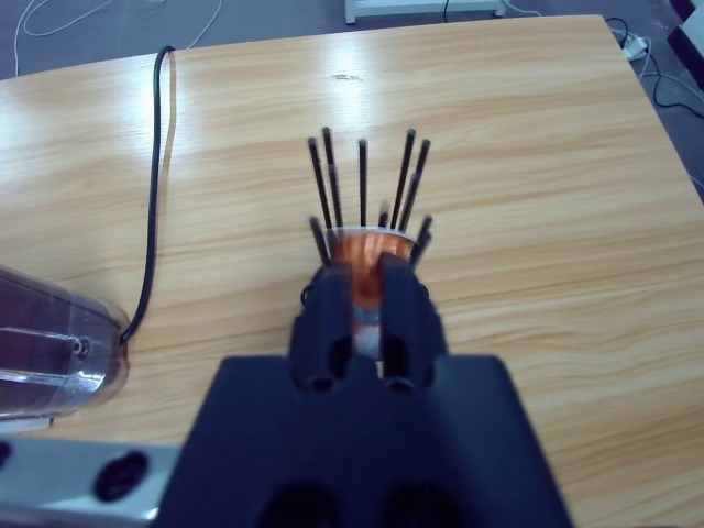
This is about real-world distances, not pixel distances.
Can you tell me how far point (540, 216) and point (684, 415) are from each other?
22.7 cm

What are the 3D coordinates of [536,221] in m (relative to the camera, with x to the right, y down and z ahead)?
(0.185, -0.061, 0.345)

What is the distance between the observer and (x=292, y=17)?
147.3cm

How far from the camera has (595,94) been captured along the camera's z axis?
401 millimetres

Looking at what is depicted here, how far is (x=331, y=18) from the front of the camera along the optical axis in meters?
1.48

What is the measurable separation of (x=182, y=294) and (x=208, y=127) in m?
0.20

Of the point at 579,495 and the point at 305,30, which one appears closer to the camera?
the point at 579,495

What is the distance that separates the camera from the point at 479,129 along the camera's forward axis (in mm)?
380

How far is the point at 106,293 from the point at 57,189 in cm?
13.9

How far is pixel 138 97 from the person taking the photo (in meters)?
0.38

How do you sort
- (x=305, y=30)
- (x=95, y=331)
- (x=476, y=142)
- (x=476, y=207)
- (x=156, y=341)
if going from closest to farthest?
(x=95, y=331)
(x=156, y=341)
(x=476, y=207)
(x=476, y=142)
(x=305, y=30)

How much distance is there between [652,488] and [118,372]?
0.47 m

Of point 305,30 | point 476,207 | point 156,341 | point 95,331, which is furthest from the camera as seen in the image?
point 305,30

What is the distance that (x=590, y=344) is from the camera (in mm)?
307

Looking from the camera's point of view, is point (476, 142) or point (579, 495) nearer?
point (579, 495)

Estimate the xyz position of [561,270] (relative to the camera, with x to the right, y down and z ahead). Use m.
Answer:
(0.202, -0.009, 0.329)

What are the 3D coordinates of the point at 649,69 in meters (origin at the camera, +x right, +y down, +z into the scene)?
(1.355, -0.985, 1.477)

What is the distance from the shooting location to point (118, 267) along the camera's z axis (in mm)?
317

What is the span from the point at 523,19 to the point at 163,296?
56.7cm

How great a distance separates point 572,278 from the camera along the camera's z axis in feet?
1.07

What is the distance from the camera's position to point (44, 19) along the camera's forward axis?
56.52 inches

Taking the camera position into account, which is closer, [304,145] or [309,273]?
[309,273]

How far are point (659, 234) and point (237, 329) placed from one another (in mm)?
446
